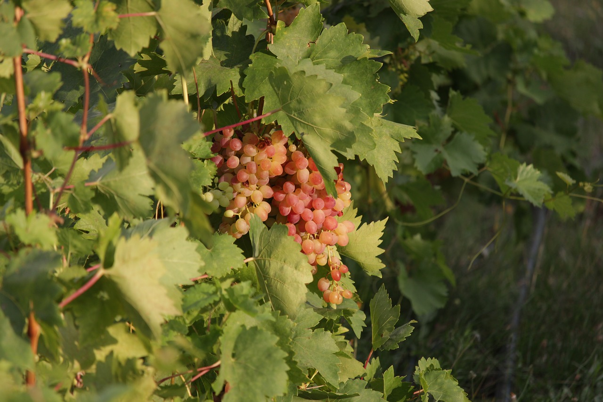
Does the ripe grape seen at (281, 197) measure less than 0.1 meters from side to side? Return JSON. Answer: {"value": false}
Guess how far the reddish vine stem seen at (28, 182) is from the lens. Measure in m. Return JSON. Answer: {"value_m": 0.835}
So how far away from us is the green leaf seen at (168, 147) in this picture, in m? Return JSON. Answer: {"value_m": 0.774}
